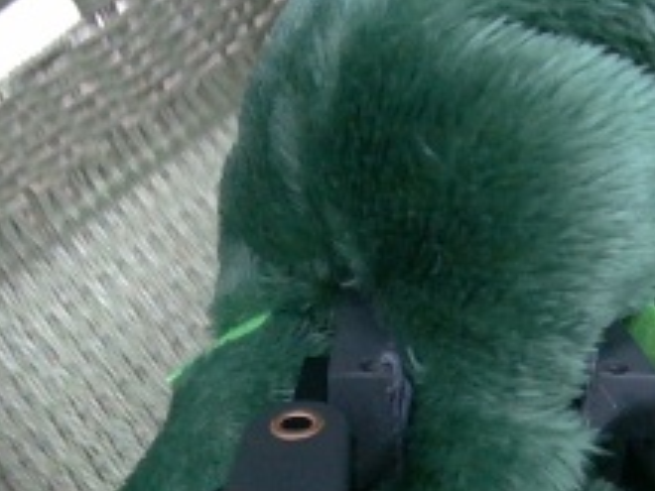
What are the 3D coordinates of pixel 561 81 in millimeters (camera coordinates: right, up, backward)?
(28, 19, -74)

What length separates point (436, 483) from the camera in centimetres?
7.3

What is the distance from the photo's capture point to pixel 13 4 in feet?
0.917

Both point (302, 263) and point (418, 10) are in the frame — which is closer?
point (418, 10)

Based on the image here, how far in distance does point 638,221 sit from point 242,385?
59 millimetres

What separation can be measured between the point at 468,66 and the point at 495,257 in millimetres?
24

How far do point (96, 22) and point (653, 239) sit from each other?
284mm

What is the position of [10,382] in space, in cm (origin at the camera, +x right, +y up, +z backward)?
(-15.0, -6.6, -32.5)

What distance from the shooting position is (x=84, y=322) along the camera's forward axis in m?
0.327

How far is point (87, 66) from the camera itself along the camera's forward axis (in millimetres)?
317

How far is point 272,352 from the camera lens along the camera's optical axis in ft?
0.336

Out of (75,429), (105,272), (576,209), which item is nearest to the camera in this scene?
(576,209)

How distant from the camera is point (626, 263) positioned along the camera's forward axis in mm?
74

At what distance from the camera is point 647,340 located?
0.281 feet

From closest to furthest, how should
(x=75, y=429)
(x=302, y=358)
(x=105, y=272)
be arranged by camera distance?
(x=302, y=358) < (x=75, y=429) < (x=105, y=272)

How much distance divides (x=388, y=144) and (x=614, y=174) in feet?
0.094

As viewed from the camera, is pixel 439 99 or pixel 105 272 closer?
pixel 439 99

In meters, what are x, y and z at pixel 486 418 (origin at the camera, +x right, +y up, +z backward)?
(0.019, -0.021, -0.075)

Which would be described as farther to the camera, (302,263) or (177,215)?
(177,215)

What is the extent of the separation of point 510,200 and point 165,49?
0.289 m

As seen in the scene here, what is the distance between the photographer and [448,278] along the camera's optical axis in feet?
0.267

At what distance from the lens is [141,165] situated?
13.78 inches

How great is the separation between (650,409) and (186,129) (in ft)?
1.008
